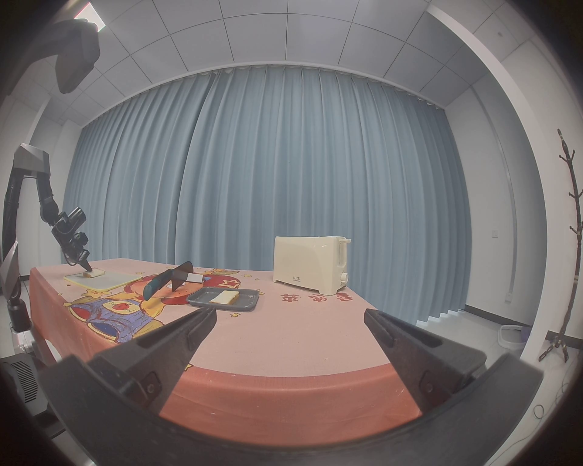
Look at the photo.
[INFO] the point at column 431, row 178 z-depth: 50.4 inches
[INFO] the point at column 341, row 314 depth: 11.6 inches
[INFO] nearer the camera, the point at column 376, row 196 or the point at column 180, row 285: The point at column 180, row 285
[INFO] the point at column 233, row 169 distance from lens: 48.1 inches
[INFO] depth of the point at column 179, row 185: 46.8 inches
